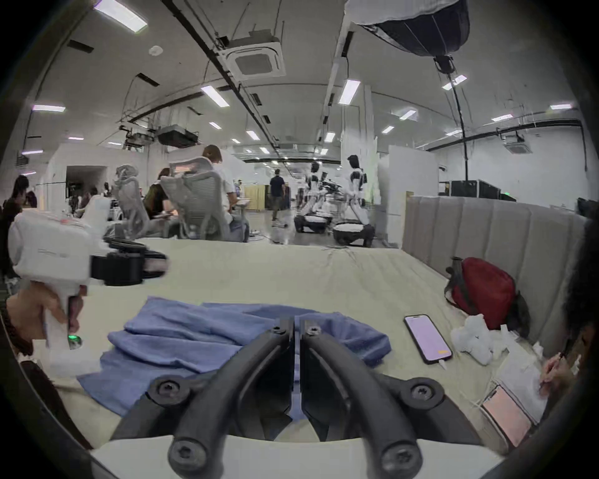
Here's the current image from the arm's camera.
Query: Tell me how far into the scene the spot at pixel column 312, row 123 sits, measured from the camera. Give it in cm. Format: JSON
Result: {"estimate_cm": 674}
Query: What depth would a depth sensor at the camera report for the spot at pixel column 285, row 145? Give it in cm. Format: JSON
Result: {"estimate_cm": 750}
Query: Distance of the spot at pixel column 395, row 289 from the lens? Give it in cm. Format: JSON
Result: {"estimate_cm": 54}
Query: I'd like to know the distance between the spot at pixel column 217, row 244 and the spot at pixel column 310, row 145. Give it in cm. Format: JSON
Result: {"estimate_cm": 770}
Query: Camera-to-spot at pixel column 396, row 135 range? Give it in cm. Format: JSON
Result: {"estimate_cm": 566}
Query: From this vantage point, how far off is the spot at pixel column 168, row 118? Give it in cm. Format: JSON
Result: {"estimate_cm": 462}
